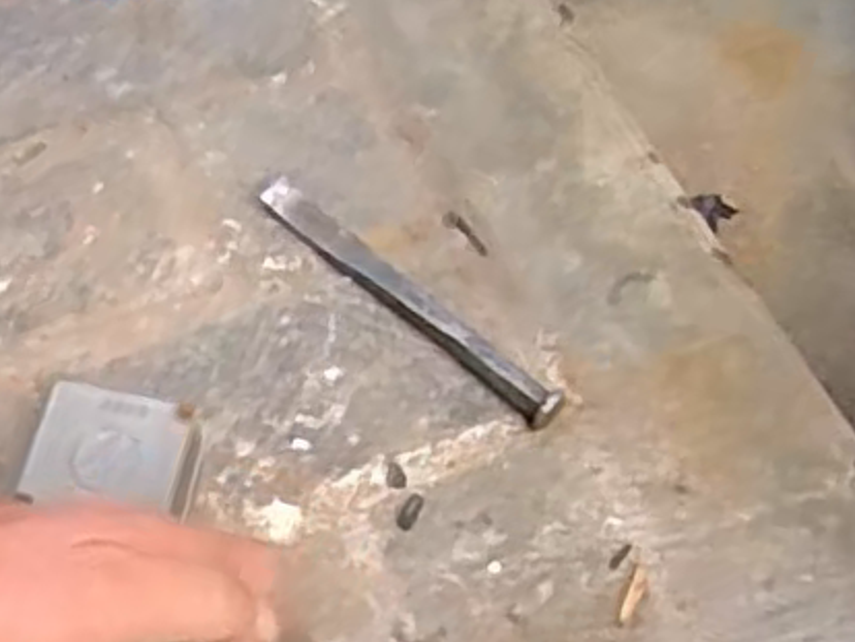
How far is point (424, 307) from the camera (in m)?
0.65
